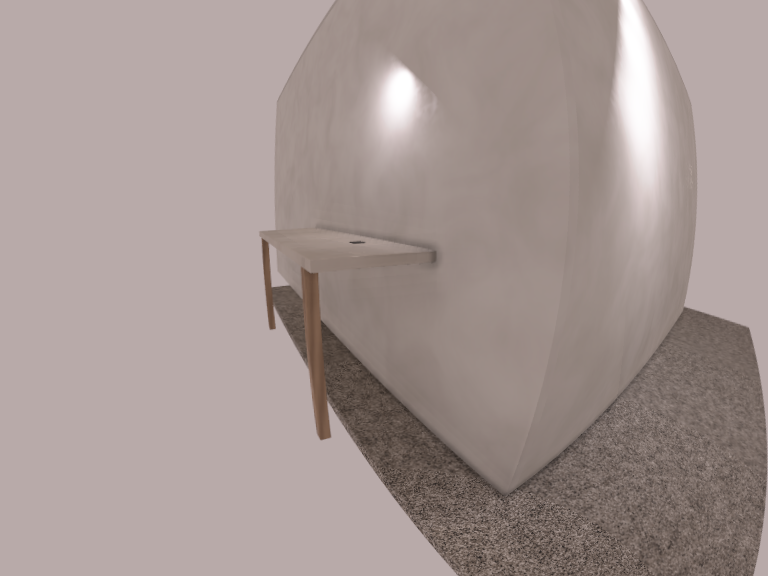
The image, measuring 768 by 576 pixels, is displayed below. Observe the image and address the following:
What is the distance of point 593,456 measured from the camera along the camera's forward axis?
93.1cm

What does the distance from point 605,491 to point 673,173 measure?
6.092 ft

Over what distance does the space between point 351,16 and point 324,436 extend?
7.769 ft

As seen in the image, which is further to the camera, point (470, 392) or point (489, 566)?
point (470, 392)

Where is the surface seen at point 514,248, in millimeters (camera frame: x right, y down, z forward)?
(346, -105, 764)

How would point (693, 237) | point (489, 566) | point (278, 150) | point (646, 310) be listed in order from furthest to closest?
1. point (278, 150)
2. point (693, 237)
3. point (646, 310)
4. point (489, 566)

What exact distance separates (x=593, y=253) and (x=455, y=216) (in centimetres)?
44.6

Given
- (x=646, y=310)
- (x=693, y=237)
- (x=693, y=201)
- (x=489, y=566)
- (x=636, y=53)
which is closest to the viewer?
(x=489, y=566)

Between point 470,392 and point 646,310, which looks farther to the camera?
point 646,310

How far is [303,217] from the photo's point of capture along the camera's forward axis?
272.6 centimetres

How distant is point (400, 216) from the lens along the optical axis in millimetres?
1252

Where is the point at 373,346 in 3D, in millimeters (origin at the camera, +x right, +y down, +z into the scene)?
(-57, 316, 1644)

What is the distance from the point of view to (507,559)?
0.590m

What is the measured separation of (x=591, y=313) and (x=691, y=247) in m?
3.208

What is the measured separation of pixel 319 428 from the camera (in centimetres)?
113.0

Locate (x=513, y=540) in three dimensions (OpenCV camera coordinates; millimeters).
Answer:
(392, 764, 653)

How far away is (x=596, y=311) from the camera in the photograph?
799 mm

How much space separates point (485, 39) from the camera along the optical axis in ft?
2.237

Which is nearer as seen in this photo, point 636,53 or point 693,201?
point 636,53

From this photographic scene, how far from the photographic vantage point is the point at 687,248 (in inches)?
77.42

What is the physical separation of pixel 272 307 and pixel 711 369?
347.4cm

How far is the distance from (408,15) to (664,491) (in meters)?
2.201

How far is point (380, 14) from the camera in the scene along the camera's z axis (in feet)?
3.754
